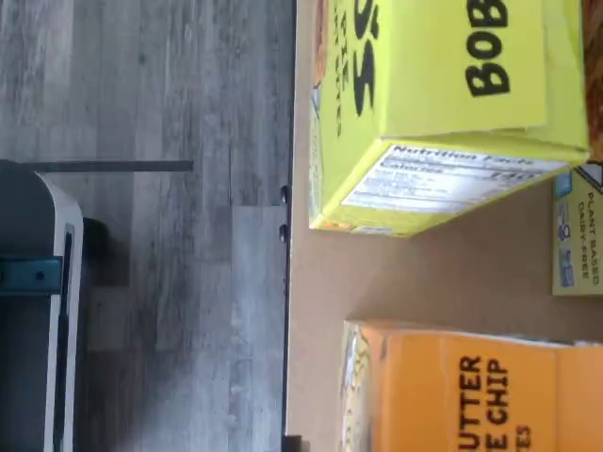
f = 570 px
What's the camera depth reading for the tan shelf board at 424,273 in cm? Number only.
27
For this image, is the camera closer to the surface at 181,332 or not, when compared with the surface at 464,80?
No.
Estimate the distance from the camera to the surface at 5,263. (in cm) Number only.
62
Give the 3D distance separating the surface at 482,162 and the tan shelf board at 424,273. (in cm) Number only.
14
Which one is more distant from the lens: the surface at 482,162 or the surface at 152,113?
surface at 152,113
Which is the far one, the surface at 60,240 or the surface at 211,87?
surface at 211,87
In three-dimensional space, how far apart are the surface at 464,80 and the surface at 5,263 in cm? Number only.
62
